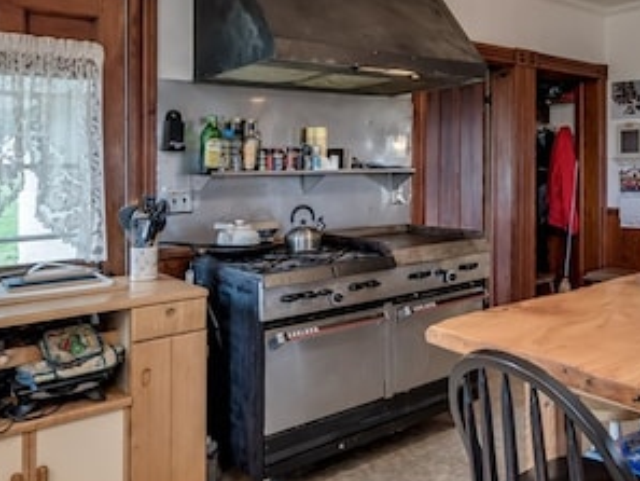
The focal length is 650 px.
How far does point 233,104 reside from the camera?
3.47 metres

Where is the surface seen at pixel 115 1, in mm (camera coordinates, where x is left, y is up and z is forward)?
(903, 1099, 3133)

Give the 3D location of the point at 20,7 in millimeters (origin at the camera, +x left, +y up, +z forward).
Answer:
(1211, 984, 2956)

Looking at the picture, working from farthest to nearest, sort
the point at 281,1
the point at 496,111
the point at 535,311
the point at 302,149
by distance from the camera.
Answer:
the point at 496,111
the point at 302,149
the point at 281,1
the point at 535,311

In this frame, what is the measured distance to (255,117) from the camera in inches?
140

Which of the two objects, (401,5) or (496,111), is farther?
(496,111)

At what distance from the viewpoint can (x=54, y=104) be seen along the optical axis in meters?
3.06

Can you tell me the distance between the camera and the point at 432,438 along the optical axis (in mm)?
3305

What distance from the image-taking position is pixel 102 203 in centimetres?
318

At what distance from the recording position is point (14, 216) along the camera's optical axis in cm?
305

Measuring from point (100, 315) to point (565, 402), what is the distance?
220 cm

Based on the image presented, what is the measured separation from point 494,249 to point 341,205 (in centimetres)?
149

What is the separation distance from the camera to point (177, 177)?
11.0 feet

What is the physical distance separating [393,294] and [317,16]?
4.39ft

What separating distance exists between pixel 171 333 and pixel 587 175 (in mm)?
3891

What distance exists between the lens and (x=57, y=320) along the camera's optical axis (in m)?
2.74

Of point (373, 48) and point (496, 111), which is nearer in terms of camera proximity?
point (373, 48)

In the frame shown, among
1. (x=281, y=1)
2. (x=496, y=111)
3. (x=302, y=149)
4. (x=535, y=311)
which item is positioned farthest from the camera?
(x=496, y=111)

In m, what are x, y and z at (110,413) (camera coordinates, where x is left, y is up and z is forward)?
(0.71, -0.60, 2.64)

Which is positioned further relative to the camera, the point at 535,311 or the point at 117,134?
the point at 117,134

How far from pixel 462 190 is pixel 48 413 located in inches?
126

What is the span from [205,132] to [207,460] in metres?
1.48

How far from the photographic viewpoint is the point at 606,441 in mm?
1052
